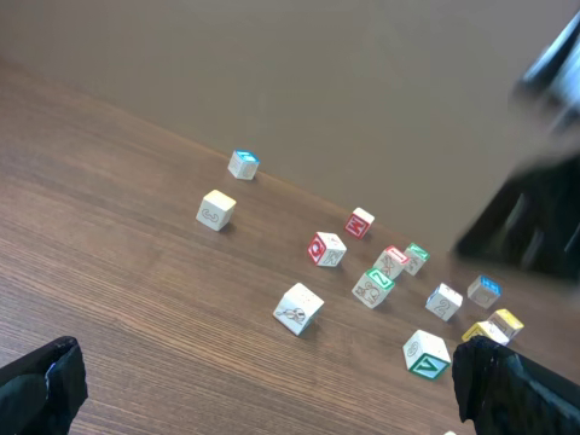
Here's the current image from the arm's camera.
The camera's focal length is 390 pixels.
Aiming the tool tip at the numbered cube near (427, 357) without moving forward requires 14 cm right and 21 cm down.
The distance from the fingertips to the pinched cube near (325, 248) is 36 cm.
The numbered cube near (427, 357) lies at roughly 37 cm from the camera.
